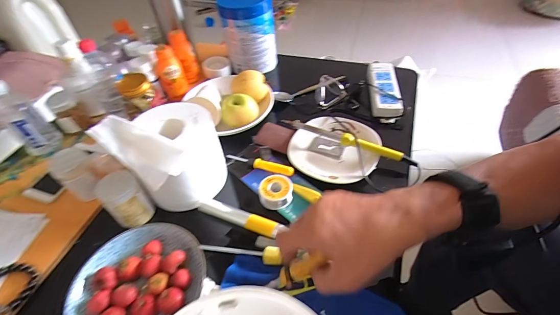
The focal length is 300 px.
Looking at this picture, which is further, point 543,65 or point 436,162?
point 543,65

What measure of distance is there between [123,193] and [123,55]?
375mm

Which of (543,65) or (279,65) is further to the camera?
(543,65)

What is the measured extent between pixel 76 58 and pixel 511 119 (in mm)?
1099

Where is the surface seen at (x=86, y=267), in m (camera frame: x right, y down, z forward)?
(-0.270, 0.153, 0.417)

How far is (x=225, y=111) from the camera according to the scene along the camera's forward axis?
0.588 m

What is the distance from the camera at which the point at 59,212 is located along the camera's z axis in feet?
1.681

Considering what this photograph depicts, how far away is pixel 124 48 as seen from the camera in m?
0.681

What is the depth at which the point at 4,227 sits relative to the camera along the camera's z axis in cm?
49.5

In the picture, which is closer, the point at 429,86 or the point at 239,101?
the point at 239,101

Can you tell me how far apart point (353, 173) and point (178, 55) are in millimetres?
463

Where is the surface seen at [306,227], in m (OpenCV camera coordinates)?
(0.026, 0.069, 0.297)

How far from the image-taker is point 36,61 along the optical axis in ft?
3.360

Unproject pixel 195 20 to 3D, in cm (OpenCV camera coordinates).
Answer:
(-49.6, -80.9, 176.5)

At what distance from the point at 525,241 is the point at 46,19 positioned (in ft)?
4.739

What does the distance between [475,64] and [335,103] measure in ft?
5.431

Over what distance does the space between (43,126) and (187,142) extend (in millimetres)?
369

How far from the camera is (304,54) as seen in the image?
207.0 cm

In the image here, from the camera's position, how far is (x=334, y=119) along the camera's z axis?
602 millimetres

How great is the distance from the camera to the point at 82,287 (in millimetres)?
402

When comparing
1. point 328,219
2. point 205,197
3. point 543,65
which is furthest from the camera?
point 543,65

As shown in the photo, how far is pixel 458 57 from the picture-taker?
70.92 inches

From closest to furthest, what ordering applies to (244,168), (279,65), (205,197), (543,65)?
(205,197), (244,168), (279,65), (543,65)
